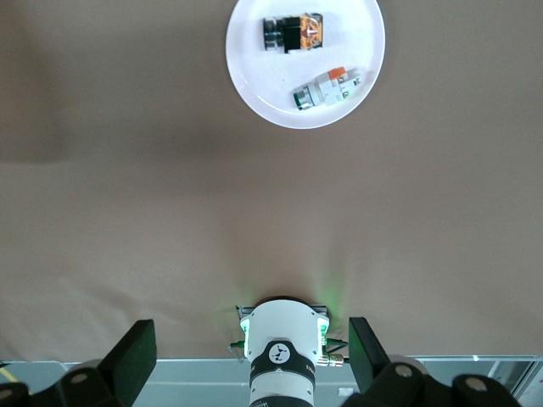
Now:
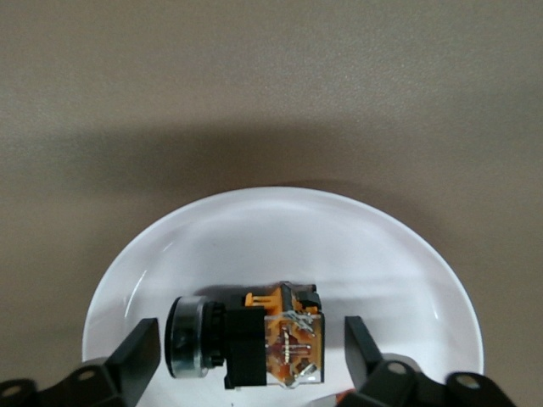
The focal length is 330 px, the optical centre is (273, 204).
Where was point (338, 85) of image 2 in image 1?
out of view
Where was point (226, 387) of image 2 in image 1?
[285, 52]
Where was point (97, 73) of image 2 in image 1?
out of view
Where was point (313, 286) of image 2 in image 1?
[318, 14]
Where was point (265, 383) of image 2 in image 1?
[300, 48]
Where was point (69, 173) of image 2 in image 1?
out of view
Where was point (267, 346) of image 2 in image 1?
[300, 33]
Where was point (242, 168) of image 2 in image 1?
out of view
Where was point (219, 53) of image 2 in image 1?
out of view
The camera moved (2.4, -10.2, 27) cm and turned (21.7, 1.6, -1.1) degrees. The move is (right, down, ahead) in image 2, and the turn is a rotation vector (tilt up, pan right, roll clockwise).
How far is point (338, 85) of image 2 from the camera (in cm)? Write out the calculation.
Match in image 1: out of view, so can't triangulate
Depth by eye ≈ 13.8 cm
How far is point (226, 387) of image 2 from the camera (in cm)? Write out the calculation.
Match in image 1: (285, 52)
Lens distortion: small
Corrected for the turn = (285, 52) rotated by (-21.7, -1.6, 1.1) degrees = (277, 187)
Disparity in y = 187 − 387 = -200 px
Pixels from centre = 187 − 204 = -17 px
Depth = (focal length × move down − pixels from centre × move ahead) / disparity = (330 × (-10.2) − (-17) × 27) / (-200) = (-3366 − (-459)) / (-200) = -2907 / (-200) = 14.5 cm
